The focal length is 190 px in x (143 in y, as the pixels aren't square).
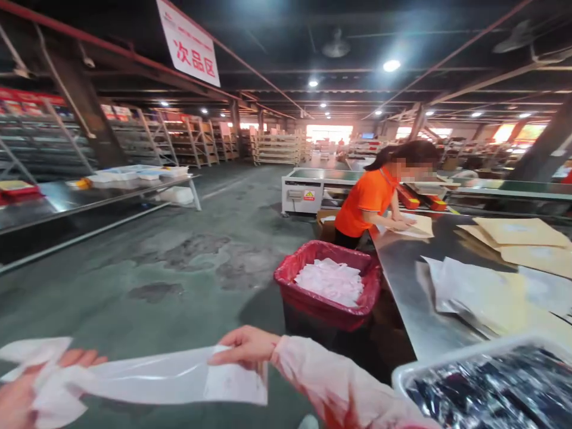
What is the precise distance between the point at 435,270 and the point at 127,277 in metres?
2.283

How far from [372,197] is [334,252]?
1.630ft

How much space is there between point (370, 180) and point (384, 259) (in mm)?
563

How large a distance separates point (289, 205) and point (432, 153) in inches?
79.44

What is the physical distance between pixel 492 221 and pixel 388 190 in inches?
29.46

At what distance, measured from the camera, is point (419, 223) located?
1.191 m

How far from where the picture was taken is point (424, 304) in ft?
2.250

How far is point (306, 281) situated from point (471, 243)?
1127 mm

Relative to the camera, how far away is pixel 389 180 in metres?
0.995

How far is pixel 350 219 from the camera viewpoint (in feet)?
3.880

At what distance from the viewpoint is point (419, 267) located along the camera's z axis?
86.0cm

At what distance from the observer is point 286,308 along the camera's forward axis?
3.666ft

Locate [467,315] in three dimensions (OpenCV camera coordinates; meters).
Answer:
(0.608, 0.449, 0.585)

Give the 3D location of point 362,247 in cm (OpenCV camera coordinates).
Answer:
(73.5, 41.6, 175.2)

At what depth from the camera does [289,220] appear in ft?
9.158

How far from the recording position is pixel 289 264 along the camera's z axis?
0.975 m

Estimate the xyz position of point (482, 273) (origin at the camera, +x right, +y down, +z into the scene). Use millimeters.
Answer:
(800, 319, 712)

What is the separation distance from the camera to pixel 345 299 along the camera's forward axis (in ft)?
2.914
